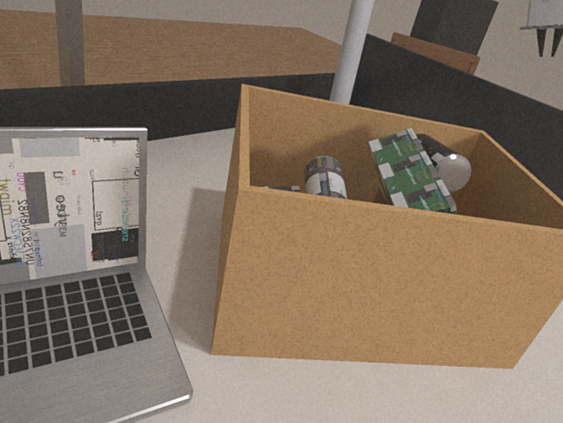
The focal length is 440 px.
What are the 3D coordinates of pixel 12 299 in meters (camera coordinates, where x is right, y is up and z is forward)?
(-0.294, -0.096, 0.508)

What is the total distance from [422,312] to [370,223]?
0.15 m

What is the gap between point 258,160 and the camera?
0.70m

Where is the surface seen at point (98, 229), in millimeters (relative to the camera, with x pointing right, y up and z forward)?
(-213, -21, 535)

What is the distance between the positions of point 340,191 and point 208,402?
28.2 centimetres

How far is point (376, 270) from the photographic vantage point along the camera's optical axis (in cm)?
45.3

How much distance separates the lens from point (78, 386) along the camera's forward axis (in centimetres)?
43.6

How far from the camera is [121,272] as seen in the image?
573mm

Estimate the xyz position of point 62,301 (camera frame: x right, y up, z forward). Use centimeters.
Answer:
(-24.5, -10.2, 51.7)

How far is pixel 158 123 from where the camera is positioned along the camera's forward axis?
2.979 ft

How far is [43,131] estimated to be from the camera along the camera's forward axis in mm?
459

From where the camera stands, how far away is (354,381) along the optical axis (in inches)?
20.03

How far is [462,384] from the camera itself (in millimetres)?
532

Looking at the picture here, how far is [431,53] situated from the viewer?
2.00 meters

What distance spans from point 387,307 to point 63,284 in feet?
1.24
